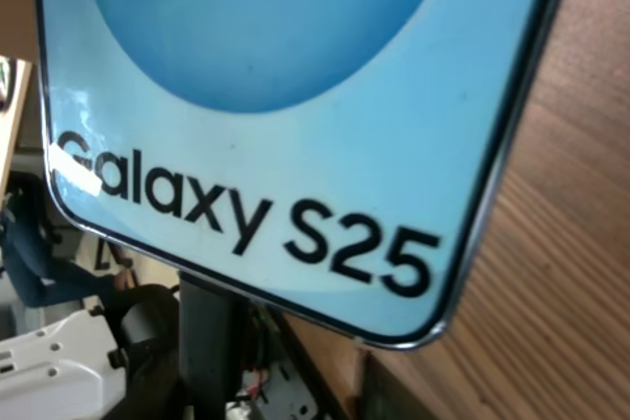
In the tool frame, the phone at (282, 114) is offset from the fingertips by 0.1 centimeters to the right, 6.1 centimeters up and 1.9 centimeters back.
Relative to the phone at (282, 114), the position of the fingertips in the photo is lower.
